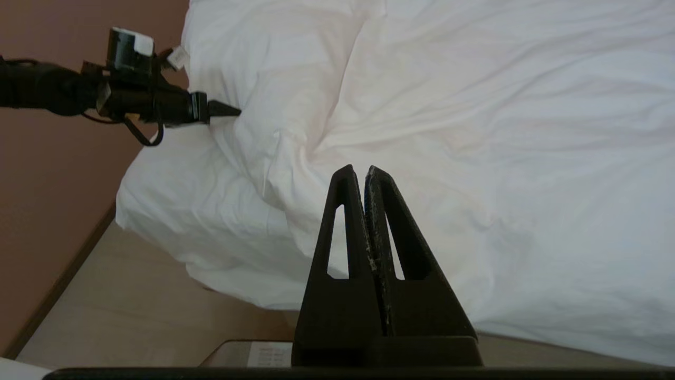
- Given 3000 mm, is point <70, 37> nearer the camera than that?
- Yep.
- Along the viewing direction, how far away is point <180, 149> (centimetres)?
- 71.3 cm.
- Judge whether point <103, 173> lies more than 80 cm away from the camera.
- Yep.
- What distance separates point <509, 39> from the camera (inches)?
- 23.8 in.
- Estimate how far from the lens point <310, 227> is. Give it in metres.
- 0.432 m.
